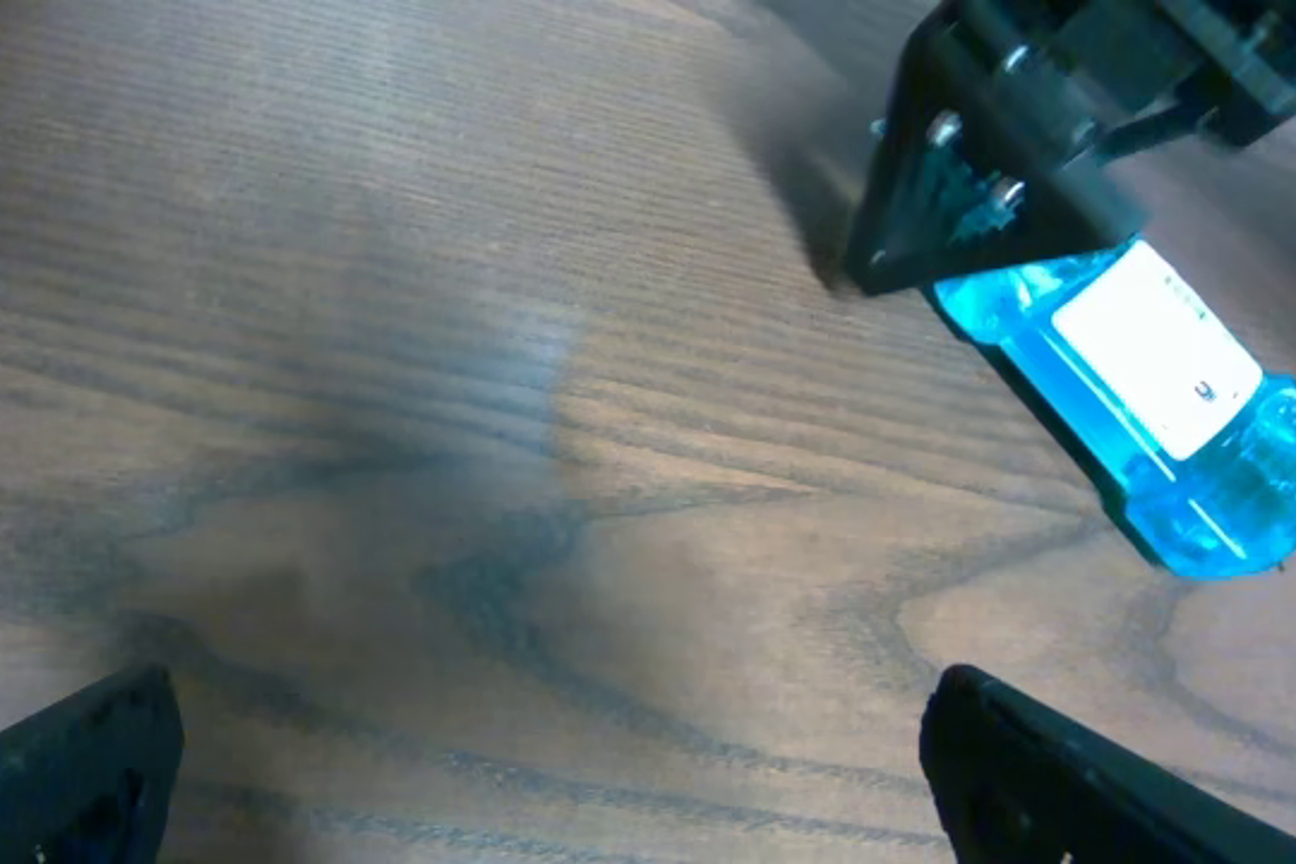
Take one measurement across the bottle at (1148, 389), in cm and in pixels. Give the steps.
Actual span ≈ 5.4 cm
Opposite edges: (1083, 445), (1222, 327)
Span in the image = √((1222 - 1083)² + (445 - 327)²) = 182 px
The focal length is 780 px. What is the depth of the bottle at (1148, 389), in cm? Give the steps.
Depth = focal length × actual span / span in the image = 780 × 5.4 / 182 = 23.1 cm
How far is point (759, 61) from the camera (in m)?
0.28
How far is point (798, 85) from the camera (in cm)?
28.6
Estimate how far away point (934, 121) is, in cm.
18.6
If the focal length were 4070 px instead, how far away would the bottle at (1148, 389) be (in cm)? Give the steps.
Depth = focal length × actual span / span in the image = 4070 × 5.4 / 182 = 120.8 cm
